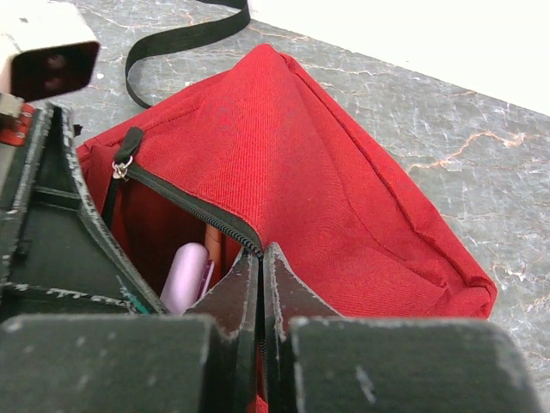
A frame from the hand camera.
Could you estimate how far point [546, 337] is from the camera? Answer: 0.385m
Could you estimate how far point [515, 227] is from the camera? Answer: 0.423m
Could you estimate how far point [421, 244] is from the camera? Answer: 0.365m
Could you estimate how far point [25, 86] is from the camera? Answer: 0.176m
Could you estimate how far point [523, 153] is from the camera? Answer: 0.460m
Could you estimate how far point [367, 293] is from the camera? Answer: 0.318m
